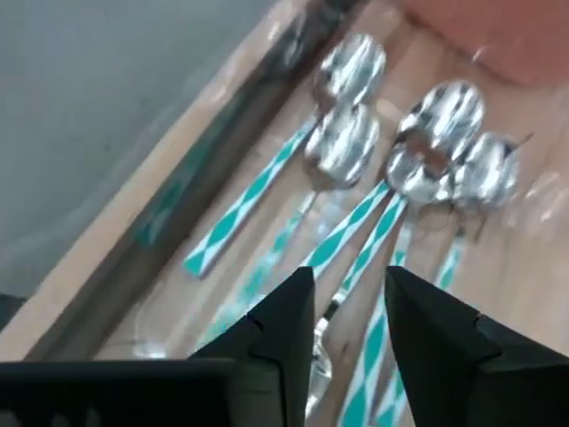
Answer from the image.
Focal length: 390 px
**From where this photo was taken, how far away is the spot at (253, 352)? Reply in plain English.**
Looking through the camera, the spot at (253, 352) is about 6.1 cm away.

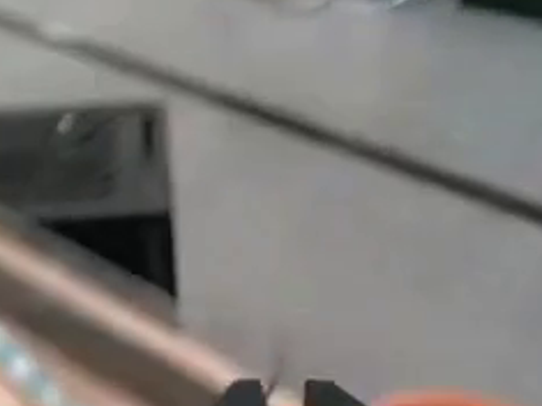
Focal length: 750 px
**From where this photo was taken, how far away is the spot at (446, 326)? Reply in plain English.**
Looking through the camera, the spot at (446, 326) is about 151.8 cm away.

